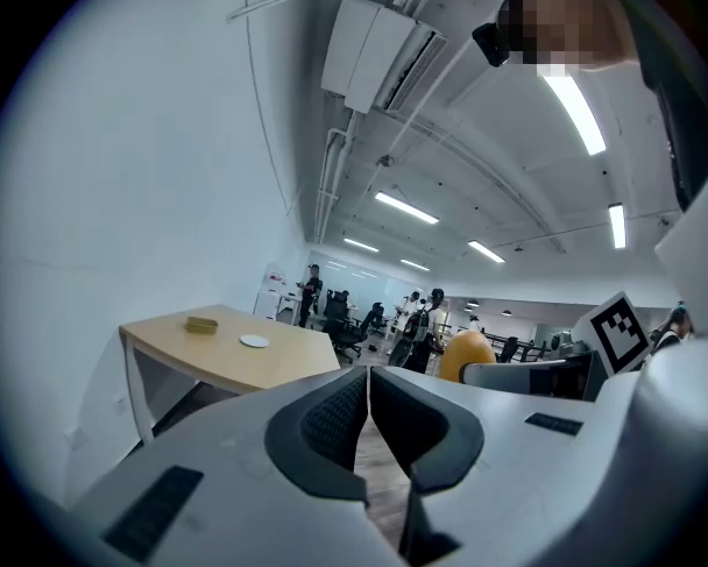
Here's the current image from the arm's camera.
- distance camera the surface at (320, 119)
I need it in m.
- About 1.8 m
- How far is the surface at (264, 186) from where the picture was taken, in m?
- About 1.4 m
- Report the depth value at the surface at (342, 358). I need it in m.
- About 2.8 m
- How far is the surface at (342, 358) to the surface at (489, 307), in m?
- About 4.6 m
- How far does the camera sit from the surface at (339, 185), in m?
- About 3.8 m
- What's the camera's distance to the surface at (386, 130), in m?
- About 2.0 m
